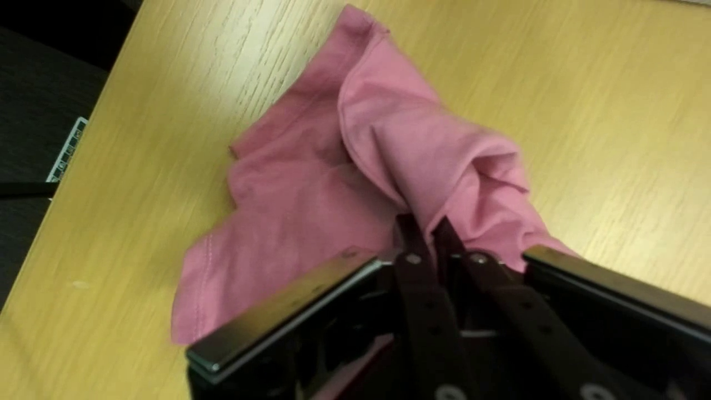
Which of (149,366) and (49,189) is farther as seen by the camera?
(49,189)

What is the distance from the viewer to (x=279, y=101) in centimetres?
21.6

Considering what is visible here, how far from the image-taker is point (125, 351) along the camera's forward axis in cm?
23.1

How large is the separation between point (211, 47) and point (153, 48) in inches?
1.18

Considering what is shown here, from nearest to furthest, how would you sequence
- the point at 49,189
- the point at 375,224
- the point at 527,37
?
the point at 375,224 < the point at 527,37 < the point at 49,189

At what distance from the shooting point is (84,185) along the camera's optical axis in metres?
0.220

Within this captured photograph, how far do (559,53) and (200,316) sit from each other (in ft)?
0.805

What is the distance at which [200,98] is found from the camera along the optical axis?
8.72 inches

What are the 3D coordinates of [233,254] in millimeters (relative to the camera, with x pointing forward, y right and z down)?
(205, -61, 27)

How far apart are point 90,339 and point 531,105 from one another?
0.286m

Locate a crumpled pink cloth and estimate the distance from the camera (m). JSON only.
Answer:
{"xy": [311, 210], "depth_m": 0.199}

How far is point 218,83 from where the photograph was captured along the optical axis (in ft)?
0.728

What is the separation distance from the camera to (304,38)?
22.4cm

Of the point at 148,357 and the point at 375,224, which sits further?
the point at 148,357

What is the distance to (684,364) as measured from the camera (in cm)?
8.9

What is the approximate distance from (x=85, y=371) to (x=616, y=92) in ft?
1.147

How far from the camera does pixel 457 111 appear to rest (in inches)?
9.33

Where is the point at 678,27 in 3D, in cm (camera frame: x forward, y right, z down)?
(24.6, 19.5, -10.5)
